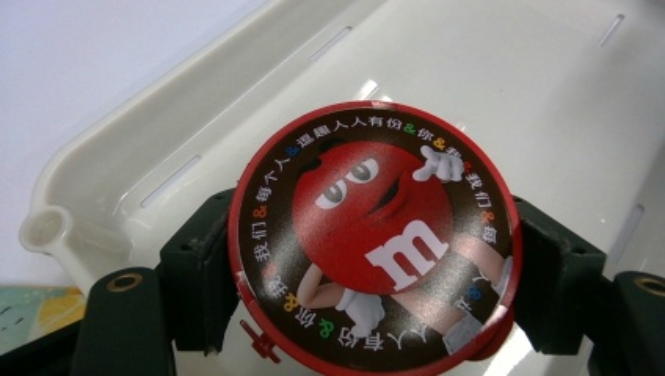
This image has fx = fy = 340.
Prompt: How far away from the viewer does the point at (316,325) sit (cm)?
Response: 6.7cm, roughly.

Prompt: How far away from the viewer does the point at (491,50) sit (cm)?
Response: 19.7cm, roughly.

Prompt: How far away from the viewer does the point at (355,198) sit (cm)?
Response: 7.8cm, roughly.

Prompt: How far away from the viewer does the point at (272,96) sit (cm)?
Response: 18.4cm, roughly.

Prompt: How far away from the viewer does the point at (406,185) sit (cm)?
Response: 8.0cm, roughly.

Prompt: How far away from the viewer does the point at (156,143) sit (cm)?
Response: 15.5cm, roughly.

